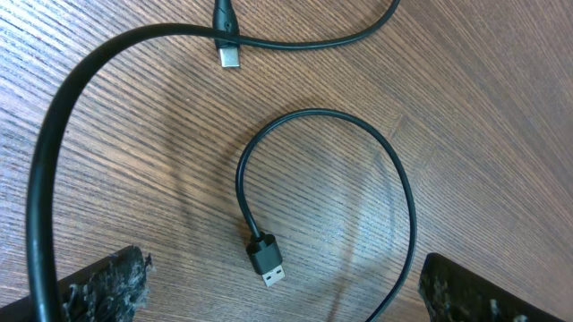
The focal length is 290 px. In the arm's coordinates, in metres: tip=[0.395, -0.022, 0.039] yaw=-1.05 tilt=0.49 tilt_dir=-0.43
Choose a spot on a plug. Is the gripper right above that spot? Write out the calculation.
Plug: at (263, 251)
Going straight down, the gripper lands at: (244, 215)
Offset right in the picture ≈ 0.008 m
Offset up in the picture ≈ -0.018 m
Picture right, in the arm's axes = (cos(yaw), sin(yaw)) = (cos(-1.05), sin(-1.05)) = (0.498, -0.867)
Picture up, in the arm's axes = (-sin(yaw), cos(yaw)) = (0.867, 0.498)
Move = offset right × picture right + offset up × picture up = 0.008 × (0.498, -0.867) + (-0.018) × (0.867, 0.498) = (-0.012, -0.016) m
Target = tip + move = (0.395, -0.022) + (-0.012, -0.016) = (0.383, -0.038) m
Length of the move = √((-0.012)² + (-0.016)²) = 0.02000 m
Lined up (within 0.02 m)? 0.02000 ≥ 0.02, so no
